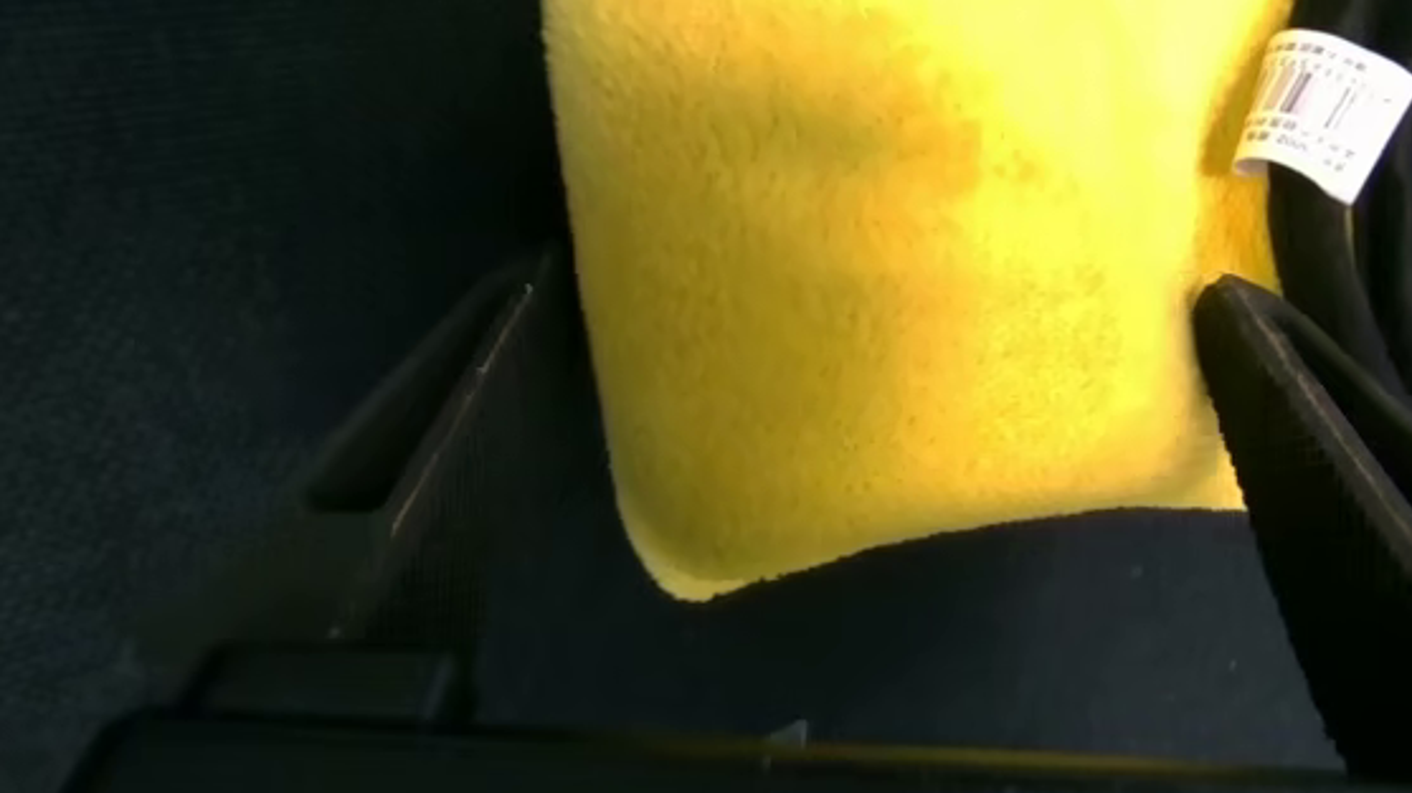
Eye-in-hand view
Question: Hey, which is nearer the camera, the small white tag near column 1332, row 100 or the yellow cloth near column 898, row 100?
Answer: yellow cloth

Question: For my lab report, what is the width of the small white tag near column 1332, row 100 in cm? Number only.
Answer: 2.0

